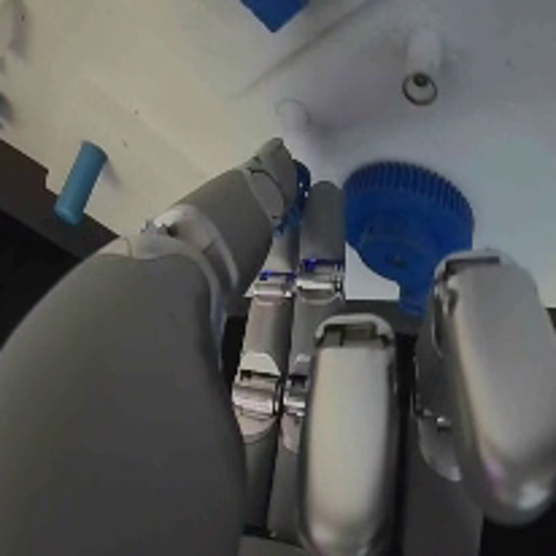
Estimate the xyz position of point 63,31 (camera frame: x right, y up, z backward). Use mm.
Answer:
(-87, 88, -127)

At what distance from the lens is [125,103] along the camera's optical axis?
163 millimetres

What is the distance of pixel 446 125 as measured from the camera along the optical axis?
115 millimetres

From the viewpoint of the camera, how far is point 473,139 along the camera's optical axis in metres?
0.12

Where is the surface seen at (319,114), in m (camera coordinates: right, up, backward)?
(0.017, 0.048, -0.133)

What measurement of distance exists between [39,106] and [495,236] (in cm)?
25.0

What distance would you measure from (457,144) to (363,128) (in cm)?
3.4

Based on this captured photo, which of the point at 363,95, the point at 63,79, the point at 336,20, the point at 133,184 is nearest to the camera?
the point at 336,20

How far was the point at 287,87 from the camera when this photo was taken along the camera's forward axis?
0.13 meters

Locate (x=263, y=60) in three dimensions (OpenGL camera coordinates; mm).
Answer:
(-3, 55, -109)

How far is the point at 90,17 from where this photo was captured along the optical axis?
0.391 feet

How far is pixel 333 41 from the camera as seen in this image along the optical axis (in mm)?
105

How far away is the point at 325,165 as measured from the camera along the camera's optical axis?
157 mm

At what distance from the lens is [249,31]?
102 mm

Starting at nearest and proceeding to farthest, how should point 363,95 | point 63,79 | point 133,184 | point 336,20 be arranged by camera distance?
1. point 336,20
2. point 363,95
3. point 63,79
4. point 133,184

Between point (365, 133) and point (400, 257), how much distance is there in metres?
0.05

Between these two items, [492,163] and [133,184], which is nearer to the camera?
[492,163]

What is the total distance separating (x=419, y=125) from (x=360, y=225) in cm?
4.8

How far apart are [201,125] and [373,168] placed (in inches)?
3.04

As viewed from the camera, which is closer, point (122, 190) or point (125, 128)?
point (125, 128)

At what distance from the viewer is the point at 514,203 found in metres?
0.13

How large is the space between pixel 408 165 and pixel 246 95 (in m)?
0.07

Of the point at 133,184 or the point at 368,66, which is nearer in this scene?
the point at 368,66
